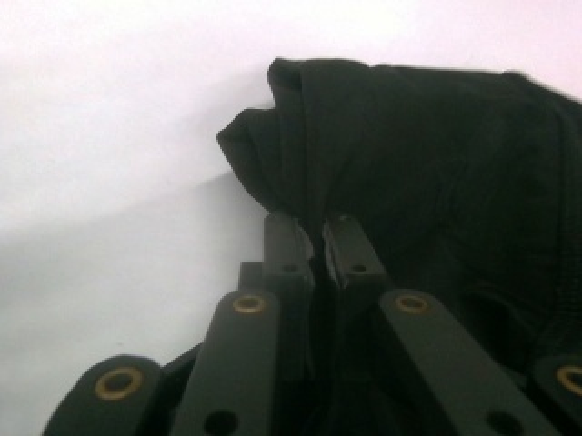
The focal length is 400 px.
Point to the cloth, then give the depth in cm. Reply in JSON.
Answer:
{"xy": [393, 153], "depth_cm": 14.6}

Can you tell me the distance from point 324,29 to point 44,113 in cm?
12.4

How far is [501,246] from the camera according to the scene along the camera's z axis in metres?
0.14

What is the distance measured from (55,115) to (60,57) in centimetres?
2.6

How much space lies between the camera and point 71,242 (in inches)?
4.92

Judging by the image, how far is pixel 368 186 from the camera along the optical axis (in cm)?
13.5

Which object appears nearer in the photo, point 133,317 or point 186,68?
point 133,317

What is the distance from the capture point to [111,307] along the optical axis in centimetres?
12.2

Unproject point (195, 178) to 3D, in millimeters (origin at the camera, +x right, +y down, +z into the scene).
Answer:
(-35, -14, 143)

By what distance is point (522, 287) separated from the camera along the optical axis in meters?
0.14

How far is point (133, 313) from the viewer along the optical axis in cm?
12.3

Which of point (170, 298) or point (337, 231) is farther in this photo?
point (170, 298)

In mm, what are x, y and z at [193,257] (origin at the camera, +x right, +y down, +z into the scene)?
(-33, 13, 134)

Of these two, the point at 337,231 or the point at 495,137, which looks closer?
the point at 337,231

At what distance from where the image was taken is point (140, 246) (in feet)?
0.43

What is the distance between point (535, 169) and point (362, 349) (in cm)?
12.8

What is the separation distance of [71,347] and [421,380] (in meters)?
0.10

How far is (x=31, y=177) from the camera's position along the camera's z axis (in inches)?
5.06
